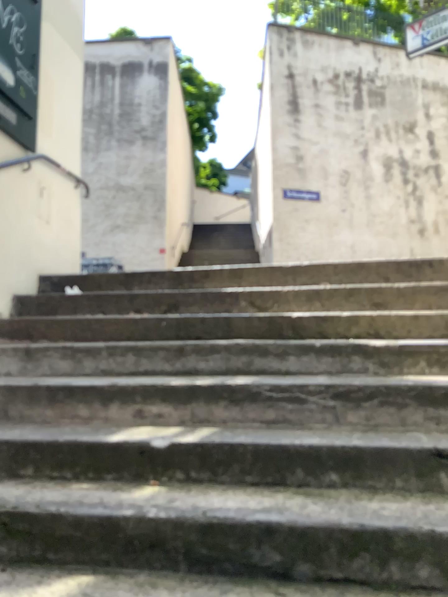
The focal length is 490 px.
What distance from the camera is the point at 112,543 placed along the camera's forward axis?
144cm

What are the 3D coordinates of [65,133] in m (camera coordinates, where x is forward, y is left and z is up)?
(3.96, 1.30, 1.33)

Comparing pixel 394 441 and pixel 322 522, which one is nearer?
pixel 322 522

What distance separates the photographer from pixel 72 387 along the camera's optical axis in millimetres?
2160

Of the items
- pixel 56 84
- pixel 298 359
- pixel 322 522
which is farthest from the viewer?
pixel 56 84

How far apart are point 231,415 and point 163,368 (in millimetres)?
468

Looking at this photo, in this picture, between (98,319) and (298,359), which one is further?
(98,319)

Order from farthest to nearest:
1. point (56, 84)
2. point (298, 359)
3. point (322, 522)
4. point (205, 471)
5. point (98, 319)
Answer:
point (56, 84)
point (98, 319)
point (298, 359)
point (205, 471)
point (322, 522)

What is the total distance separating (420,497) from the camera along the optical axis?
4.88ft

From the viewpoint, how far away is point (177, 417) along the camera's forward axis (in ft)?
6.55

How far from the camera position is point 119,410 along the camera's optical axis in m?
2.05

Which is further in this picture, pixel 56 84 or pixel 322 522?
pixel 56 84

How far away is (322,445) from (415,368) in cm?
67

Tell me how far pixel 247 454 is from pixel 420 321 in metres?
1.27

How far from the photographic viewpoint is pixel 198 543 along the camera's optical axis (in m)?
1.39

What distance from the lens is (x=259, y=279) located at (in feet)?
9.92

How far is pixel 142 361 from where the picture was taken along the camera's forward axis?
93.7 inches

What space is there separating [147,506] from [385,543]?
69cm

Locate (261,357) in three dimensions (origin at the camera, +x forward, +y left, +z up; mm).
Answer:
(2324, -173, -286)

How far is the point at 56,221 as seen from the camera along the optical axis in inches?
150

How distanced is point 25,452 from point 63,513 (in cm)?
46

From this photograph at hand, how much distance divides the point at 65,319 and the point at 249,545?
1.99 m

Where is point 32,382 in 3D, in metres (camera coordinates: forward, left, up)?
(2.22, 0.88, -0.39)
